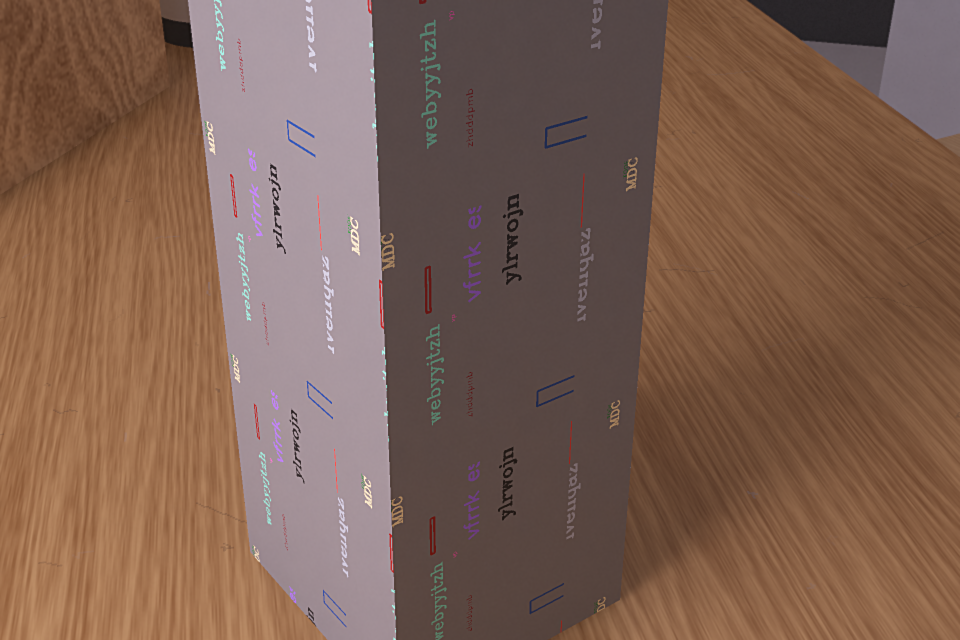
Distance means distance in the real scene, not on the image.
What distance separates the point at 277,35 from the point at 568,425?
109 mm

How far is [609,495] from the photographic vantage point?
30.7 centimetres

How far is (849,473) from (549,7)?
20.5 cm

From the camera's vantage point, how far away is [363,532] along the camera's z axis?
0.910ft

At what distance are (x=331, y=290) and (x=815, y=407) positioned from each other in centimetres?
21.2

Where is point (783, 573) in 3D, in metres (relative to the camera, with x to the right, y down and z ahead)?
(0.082, 0.069, 0.340)

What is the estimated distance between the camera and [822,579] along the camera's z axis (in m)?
0.338

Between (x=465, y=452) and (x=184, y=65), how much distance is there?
49.3 cm

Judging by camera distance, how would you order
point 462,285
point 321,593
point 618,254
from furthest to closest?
point 321,593 > point 618,254 > point 462,285

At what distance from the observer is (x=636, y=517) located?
360mm

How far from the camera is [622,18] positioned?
244 millimetres

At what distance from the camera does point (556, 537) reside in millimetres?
301

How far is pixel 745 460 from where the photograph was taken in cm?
38.4

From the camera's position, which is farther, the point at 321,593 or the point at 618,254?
the point at 321,593

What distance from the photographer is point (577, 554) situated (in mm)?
309

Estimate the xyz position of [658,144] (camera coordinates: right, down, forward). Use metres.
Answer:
(0.086, -0.085, 0.604)

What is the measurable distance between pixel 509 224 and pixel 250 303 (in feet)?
0.244

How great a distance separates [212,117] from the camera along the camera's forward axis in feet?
0.908

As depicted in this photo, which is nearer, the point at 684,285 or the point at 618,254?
the point at 618,254

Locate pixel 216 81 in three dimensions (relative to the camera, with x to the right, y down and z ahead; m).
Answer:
(-0.057, -0.051, 0.269)

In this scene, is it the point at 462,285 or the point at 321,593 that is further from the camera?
the point at 321,593

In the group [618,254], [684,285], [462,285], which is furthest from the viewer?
[684,285]

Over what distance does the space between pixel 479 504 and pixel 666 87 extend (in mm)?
440
